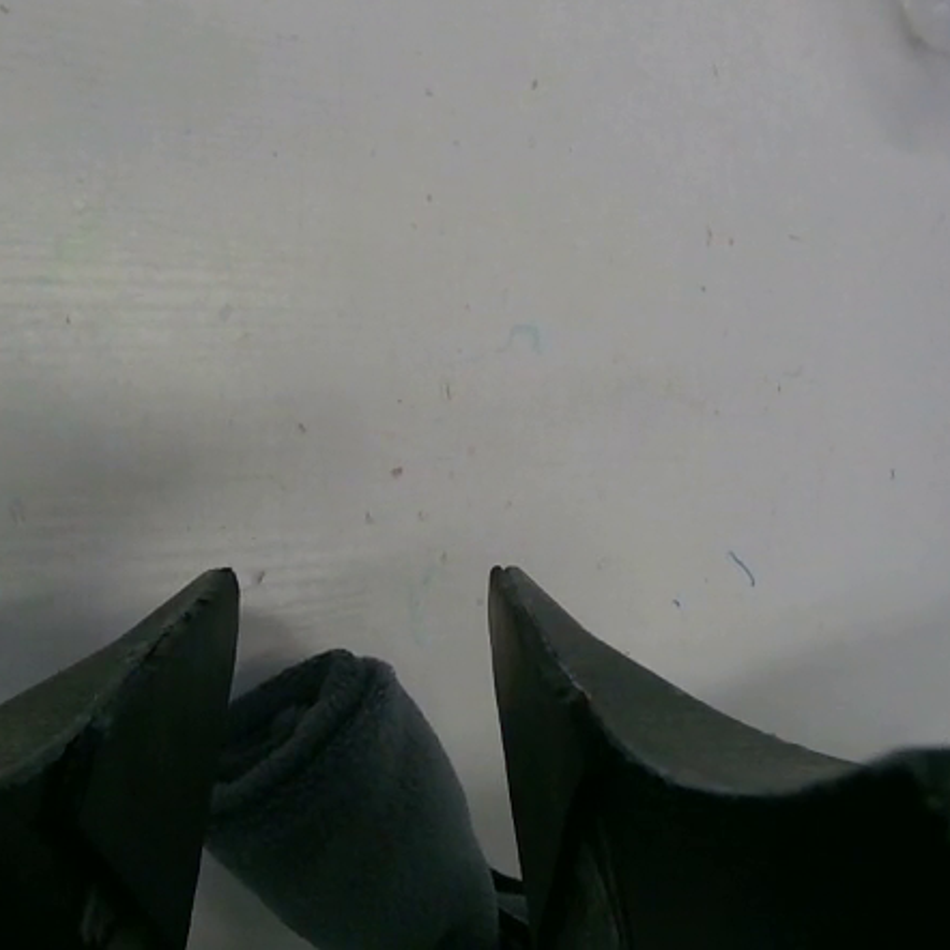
How far from the camera would you say the dark towel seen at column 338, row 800 is, in millimetres? Leave out the unit.
Answer:
194
Please report the left/right offset of the dark towel from the gripper. (in millimetres)
Answer:
left: 9
